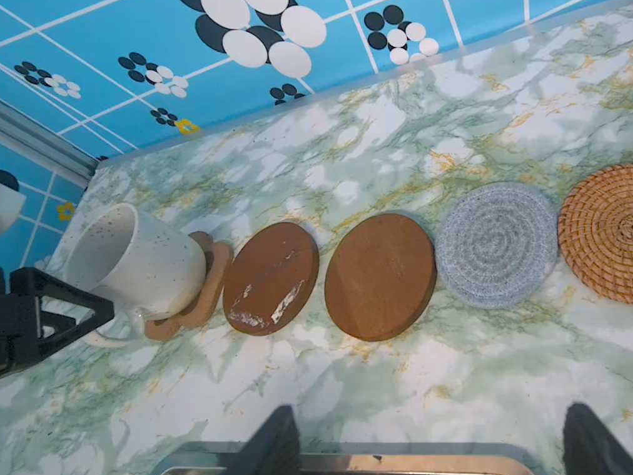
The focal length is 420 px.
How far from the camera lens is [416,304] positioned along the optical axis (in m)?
0.341

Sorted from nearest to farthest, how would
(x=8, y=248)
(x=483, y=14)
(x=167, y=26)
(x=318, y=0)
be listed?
1. (x=483, y=14)
2. (x=318, y=0)
3. (x=167, y=26)
4. (x=8, y=248)

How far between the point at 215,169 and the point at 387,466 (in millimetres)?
429

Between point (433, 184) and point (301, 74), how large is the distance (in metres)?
0.285

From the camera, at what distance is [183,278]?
0.486 metres

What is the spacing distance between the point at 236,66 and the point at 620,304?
539mm

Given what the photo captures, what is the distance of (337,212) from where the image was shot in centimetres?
45.2

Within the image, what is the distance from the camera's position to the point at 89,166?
87.1cm

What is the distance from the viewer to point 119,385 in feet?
1.750

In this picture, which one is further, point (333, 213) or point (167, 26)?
point (167, 26)

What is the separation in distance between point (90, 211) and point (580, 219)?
0.712 meters

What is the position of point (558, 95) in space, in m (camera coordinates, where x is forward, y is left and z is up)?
(0.346, -0.228, 0.126)

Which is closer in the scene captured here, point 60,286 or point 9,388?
point 60,286

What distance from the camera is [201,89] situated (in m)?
0.659

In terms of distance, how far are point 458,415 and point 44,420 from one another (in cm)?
48.2

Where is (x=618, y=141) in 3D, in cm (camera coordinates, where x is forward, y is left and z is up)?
(29.6, -25.1, 7.4)

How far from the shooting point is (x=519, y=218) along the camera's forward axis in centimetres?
31.9

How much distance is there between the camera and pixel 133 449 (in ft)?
1.578

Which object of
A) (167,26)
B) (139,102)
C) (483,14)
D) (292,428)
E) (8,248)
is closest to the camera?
(292,428)

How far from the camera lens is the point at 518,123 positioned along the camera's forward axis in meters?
0.360

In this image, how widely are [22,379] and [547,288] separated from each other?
0.633 m

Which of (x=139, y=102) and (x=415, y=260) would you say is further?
(x=139, y=102)

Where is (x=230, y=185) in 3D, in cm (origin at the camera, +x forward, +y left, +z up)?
(58.3, 10.2, 6.6)
